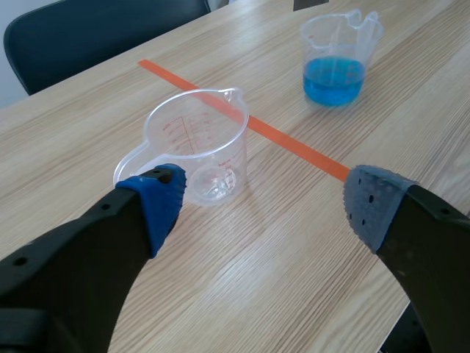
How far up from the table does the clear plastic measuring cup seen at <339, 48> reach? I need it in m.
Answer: approx. 0.086 m
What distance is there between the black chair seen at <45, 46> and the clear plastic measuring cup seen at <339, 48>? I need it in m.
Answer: approx. 0.547 m
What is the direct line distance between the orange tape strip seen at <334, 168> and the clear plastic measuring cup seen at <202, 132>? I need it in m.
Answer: approx. 0.149 m
